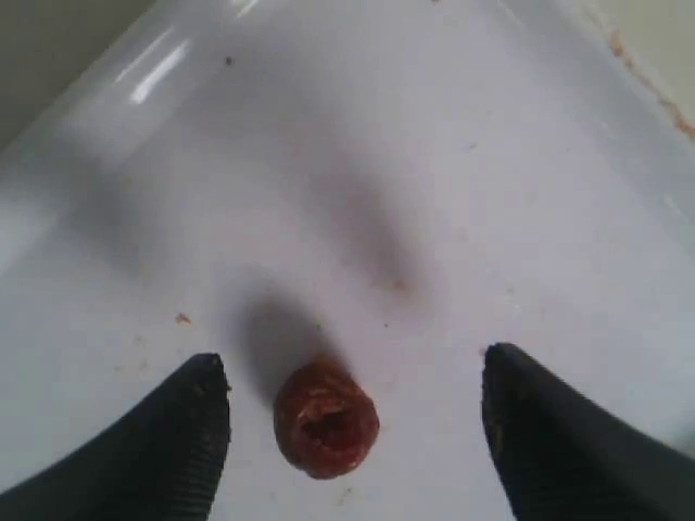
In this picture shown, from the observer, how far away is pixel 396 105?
5.49 inches

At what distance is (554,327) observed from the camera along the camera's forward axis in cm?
14.3

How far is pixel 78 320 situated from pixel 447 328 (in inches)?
4.01

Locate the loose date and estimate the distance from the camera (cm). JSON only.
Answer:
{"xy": [326, 422], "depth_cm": 13.0}

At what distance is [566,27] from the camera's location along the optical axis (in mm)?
134

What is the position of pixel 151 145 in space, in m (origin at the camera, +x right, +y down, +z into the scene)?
(-0.052, -0.025, 0.144)

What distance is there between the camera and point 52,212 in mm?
147

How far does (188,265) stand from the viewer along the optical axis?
0.15 m

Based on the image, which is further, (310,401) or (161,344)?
(161,344)

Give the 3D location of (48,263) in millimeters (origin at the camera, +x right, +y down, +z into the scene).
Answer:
(-82, 7, 149)

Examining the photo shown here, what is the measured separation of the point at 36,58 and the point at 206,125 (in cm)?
5.0

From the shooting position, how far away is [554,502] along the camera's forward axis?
3.36 inches

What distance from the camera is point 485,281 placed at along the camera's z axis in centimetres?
14.3

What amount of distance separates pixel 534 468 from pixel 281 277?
0.08 m

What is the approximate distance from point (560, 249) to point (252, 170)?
0.08m

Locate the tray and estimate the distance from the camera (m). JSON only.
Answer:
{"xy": [456, 151], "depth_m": 0.140}

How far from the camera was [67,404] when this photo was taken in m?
0.15
